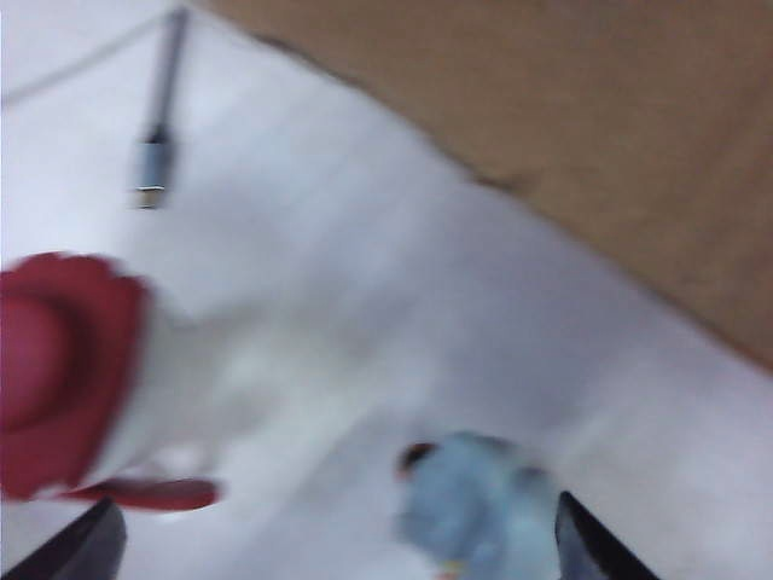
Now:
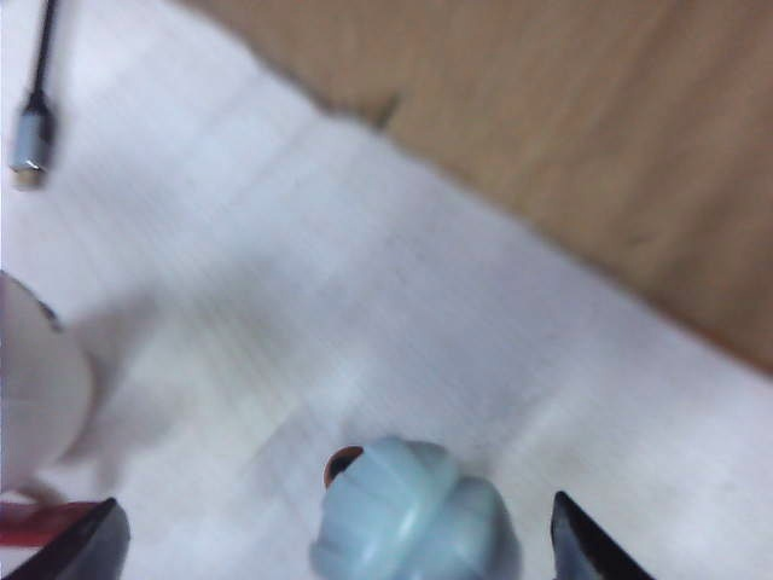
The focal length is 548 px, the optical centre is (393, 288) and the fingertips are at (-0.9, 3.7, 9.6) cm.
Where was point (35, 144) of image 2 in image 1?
[160, 168]
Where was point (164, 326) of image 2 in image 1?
[263, 332]
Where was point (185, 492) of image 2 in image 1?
[274, 475]
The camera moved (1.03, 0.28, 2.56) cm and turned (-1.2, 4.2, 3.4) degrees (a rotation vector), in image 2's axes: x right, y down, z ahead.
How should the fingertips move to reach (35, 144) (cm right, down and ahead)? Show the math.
Same point in image 1: (160, 168)
Lens distortion: small
With the camera's turn undone = (160, 168) rotated by (1.2, -4.2, -3.4) degrees = (102, 167)
Parallax in x = 102 - 35 = 67 px
Pixels from centre = 102 - 393 = -291 px
Depth = (focal length × move right - pixels from centre × move ahead) / parallax = (548 × 1.03 - (-291) × 2.56) / 67 = (564.44 - (-744.96)) / 67 = 1309.4 / 67 = 19.5 cm
Right of the camera = (x - centre x) × depth / focal length = (35 - 393) × 19.5 / 548 = -12.7 cm
Down from the camera = (y - centre y) × depth / focal length = (144 - 288) × 19.5 / 548 = -5.1 cm
Offset = (right, down, depth) - fingertips = (-12.7, -5.1, 19.5) - (-0.9, 3.7, 9.6) = (-11.8, -8.8, 9.9) cm
Would closing now pinch that exact spot? no
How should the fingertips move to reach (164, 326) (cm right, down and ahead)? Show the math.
Same point in image 1: (263, 332)
Lens distortion: small
With the camera's turn undone = (263, 332) rotated by (1.2, -4.2, -3.4) degrees = (223, 330)
Parallax in x = 223 - 164 = 59 px
Pixels from centre = 223 - 393 = -170 px
Depth = (focal length × move right - pixels from centre × move ahead) / parallax = (548 × 1.03 - (-170) × 2.56) / 59 = (564.44 - (-435.2)) / 59 = 999.64 / 59 = 16.9 cm
Right of the camera = (x - centre x) × depth / focal length = (164 - 393) × 16.9 / 548 = -7.1 cm
Down from the camera = (y - centre y) × depth / focal length = (326 - 288) × 16.9 / 548 = 1.2 cm
Offset = (right, down, depth) - fingertips = (-7.1, 1.2, 16.9) - (-0.9, 3.7, 9.6) = (-6.2, -2.5, 7.3) cm
Would closing now pinch that exact spot? no
